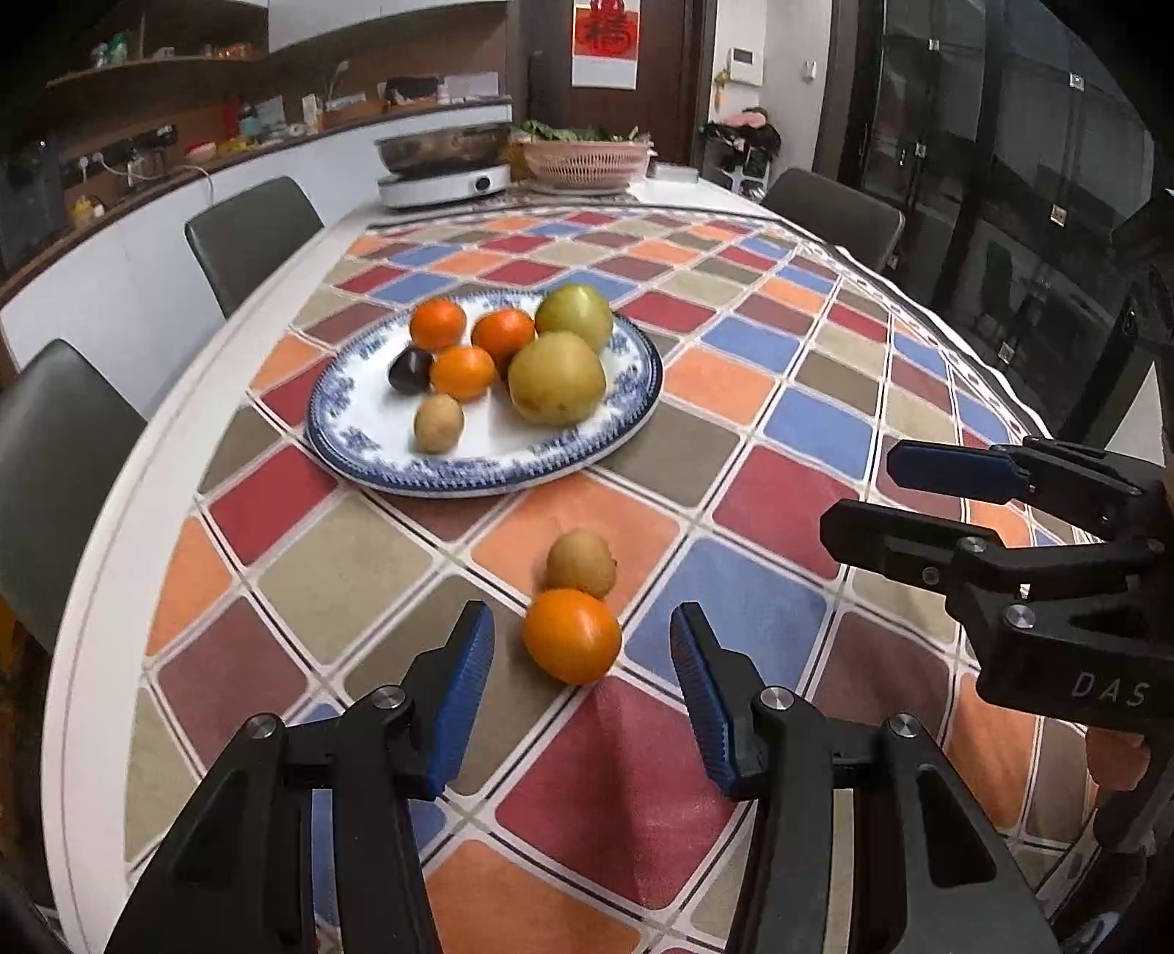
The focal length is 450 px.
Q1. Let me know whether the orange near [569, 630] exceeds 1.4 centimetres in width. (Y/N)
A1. Y

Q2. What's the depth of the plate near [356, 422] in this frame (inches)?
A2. 9.1 inches

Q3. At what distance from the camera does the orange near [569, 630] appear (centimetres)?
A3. 13.9 centimetres

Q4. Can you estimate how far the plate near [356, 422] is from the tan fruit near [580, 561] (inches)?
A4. 6.3 inches

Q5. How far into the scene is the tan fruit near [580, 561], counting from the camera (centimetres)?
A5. 16.2 centimetres

